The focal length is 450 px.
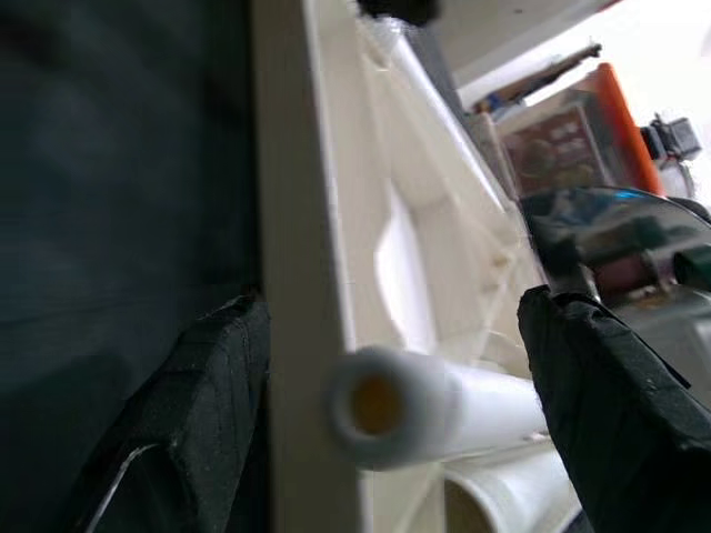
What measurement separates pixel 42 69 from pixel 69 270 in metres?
0.050

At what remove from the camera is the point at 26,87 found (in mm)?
102

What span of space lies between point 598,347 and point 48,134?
121 mm

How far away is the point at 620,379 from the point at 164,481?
0.066 metres

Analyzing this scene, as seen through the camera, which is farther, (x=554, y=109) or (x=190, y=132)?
(x=554, y=109)

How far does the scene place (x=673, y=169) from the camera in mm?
1063

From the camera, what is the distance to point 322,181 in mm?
160

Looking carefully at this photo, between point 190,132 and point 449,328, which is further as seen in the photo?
point 449,328

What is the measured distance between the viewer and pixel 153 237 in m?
0.117

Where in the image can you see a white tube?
[444, 405]

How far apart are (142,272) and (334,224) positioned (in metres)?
0.063

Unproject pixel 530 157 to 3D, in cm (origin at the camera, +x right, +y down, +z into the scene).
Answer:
(40.5, -23.5, 104.3)

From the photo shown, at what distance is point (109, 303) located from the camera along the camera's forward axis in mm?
101

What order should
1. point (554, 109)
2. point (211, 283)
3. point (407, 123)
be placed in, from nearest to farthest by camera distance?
point (211, 283) < point (407, 123) < point (554, 109)

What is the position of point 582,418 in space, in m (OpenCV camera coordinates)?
(0.038, 0.027, 0.075)

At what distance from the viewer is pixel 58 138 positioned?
10.4 centimetres

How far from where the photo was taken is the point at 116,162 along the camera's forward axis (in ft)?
0.378

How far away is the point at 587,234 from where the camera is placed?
998 mm
